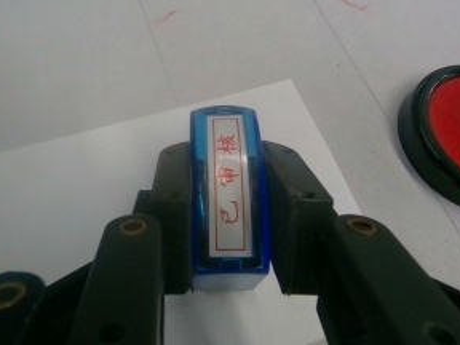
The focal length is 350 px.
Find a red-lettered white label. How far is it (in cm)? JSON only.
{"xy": [226, 142], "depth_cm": 9.2}
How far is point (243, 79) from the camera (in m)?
0.166
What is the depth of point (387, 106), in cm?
16.3
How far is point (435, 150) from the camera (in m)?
0.140
